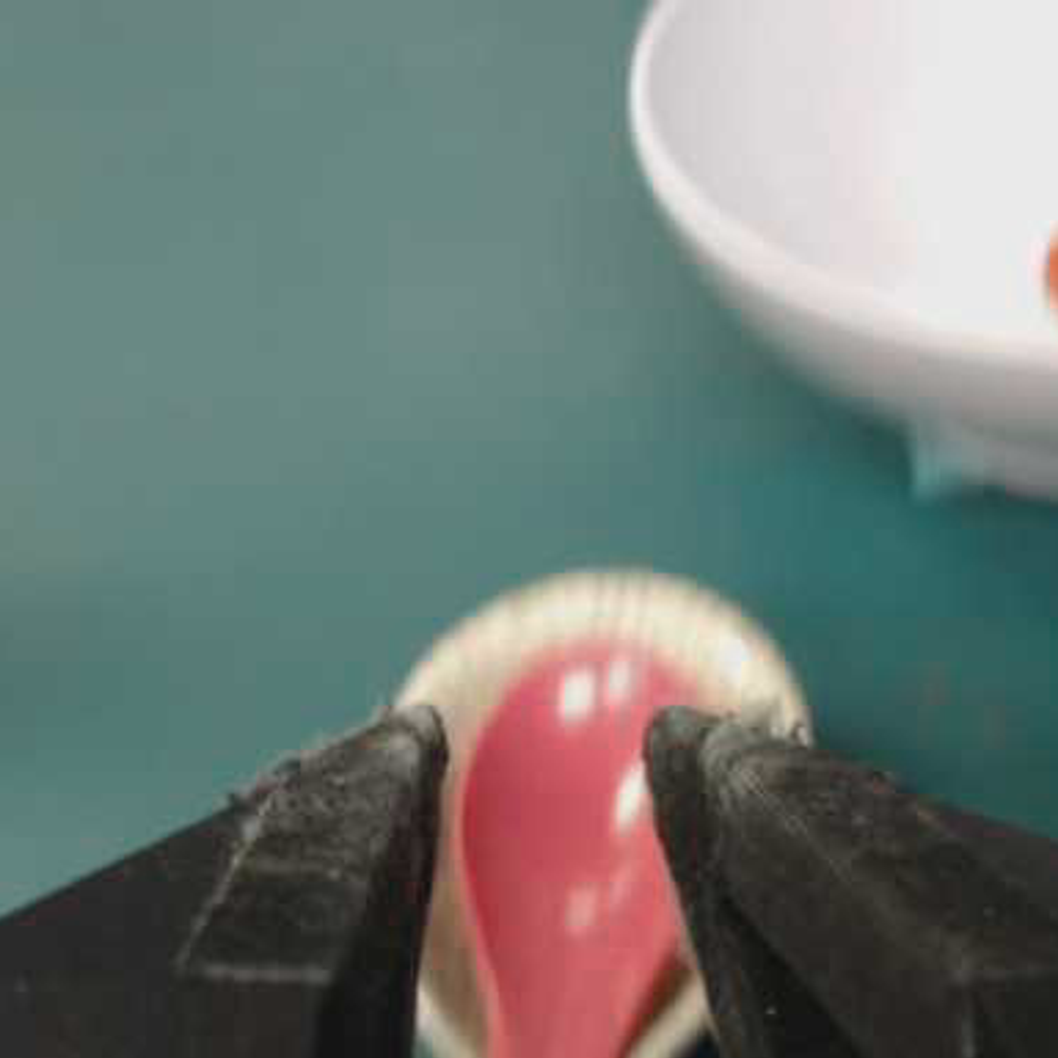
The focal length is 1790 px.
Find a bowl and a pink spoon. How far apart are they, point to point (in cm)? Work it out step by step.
Bowl: pixel (869, 166), depth ~ 34.3 cm
Pink spoon: pixel (557, 847), depth ~ 26.2 cm
Difference in the image plane ~ 14.0 cm
Depth difference = 34.3 - 26.2 = 8.1 cm
Total distance = sqrt(difference in the image plane**2 + depth difference**2) = sqrt(14.0**2 + 8.1**2) = 16.2 cm
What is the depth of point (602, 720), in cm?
27.1
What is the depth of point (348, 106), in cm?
42.6
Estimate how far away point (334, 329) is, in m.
0.37
